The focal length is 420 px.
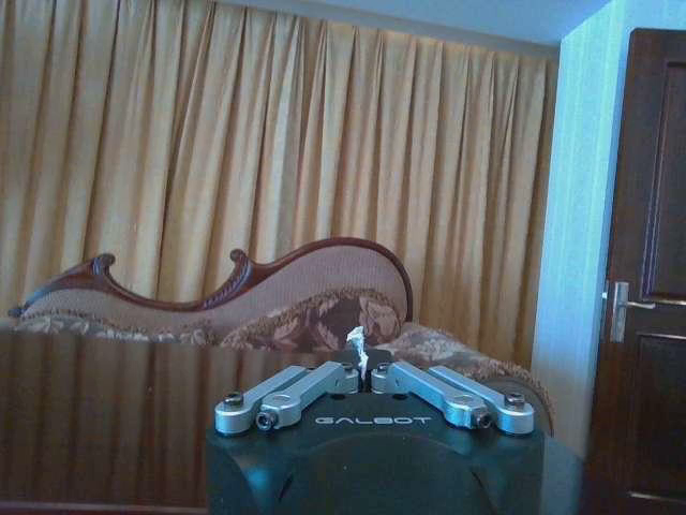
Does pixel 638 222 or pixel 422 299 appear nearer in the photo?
pixel 638 222

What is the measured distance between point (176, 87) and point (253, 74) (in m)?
0.428

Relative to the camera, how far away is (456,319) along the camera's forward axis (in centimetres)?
250.7

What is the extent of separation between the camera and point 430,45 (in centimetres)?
250.8

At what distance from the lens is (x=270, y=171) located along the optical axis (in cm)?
234.8

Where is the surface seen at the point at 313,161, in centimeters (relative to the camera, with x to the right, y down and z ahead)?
(-14.0, -56.8, 241.7)

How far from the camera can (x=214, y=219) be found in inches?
91.88

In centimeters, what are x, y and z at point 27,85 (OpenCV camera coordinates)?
(-163.8, -92.2, 219.4)

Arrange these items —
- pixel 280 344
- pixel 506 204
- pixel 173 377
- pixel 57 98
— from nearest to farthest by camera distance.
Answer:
pixel 173 377
pixel 280 344
pixel 57 98
pixel 506 204

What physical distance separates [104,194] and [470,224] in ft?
6.857

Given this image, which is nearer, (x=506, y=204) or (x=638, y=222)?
(x=638, y=222)

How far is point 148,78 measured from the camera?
2284 millimetres

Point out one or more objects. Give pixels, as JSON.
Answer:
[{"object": "white scrap", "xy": [356, 346]}]

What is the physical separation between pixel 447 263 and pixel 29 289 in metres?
2.334

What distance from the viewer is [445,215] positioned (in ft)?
8.276

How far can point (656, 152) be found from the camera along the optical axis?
162.2 cm

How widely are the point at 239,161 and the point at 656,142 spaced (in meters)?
1.938

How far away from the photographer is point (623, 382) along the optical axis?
64.12 inches
